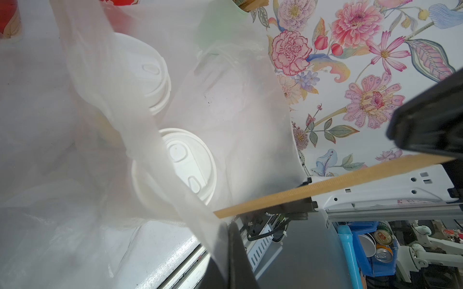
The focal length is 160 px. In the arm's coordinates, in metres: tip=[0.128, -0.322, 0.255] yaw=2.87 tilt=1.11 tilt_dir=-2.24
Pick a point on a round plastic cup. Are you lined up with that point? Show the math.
Round plastic cup: at (188, 152)
Where the gripper would land if it went straight down: (136, 234)
Offset right in the image ≈ -0.012 m (measured parallel to the ground, though from here the point appears right of the landing spot)
Offset up in the image ≈ 0.062 m
Image right, in the arm's axes = (cos(yaw), sin(yaw)) = (cos(2.87), sin(2.87)) = (-0.963, 0.268)
Image up, in the arm's axes = (-sin(yaw), cos(yaw)) = (-0.268, -0.963)
Move = offset right × image right + offset up × image up = -0.012 × (-0.963, 0.268) + 0.062 × (-0.268, -0.963) = (-0.005, -0.063) m
Target = tip + move = (0.128, -0.322) + (-0.005, -0.063) = (0.123, -0.385) m
Length of the move = √((-0.005)² + (-0.063)²) = 0.063 m
Lined up (within 0.02 m)? 0.063 ≥ 0.02, so no
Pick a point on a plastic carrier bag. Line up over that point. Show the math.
Plastic carrier bag: at (90, 182)
Where the gripper would land if it went straight down: (136, 234)
Offset right in the image ≈ -0.082 m
Offset up in the image ≈ 0.066 m
Image right, in the arm's axes = (cos(yaw), sin(yaw)) = (cos(2.87), sin(2.87)) = (-0.963, 0.268)
Image up, in the arm's axes = (-sin(yaw), cos(yaw)) = (-0.268, -0.963)
Move = offset right × image right + offset up × image up = -0.082 × (-0.963, 0.268) + 0.066 × (-0.268, -0.963) = (0.061, -0.086) m
Target = tip + move = (0.128, -0.322) + (0.061, -0.086) = (0.189, -0.408) m
Length of the move = √(0.061² + (-0.086)²) = 0.105 m
Lined up to begin with (within 0.02 m)? 0.105 ≥ 0.02, so no
